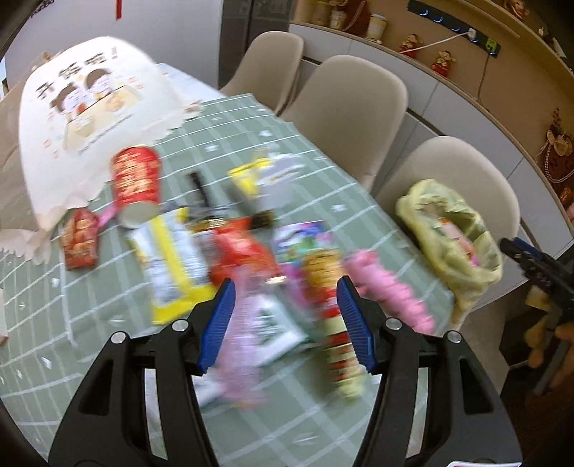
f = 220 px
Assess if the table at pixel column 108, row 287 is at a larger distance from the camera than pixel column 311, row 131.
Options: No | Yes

No

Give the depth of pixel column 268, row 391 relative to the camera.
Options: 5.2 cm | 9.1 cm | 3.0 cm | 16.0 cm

16.0 cm

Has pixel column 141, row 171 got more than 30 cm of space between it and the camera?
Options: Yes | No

No

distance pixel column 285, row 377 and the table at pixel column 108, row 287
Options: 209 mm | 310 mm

209 mm

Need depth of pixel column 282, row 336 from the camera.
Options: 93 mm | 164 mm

164 mm

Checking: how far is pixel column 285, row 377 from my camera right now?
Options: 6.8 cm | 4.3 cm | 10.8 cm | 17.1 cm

17.1 cm

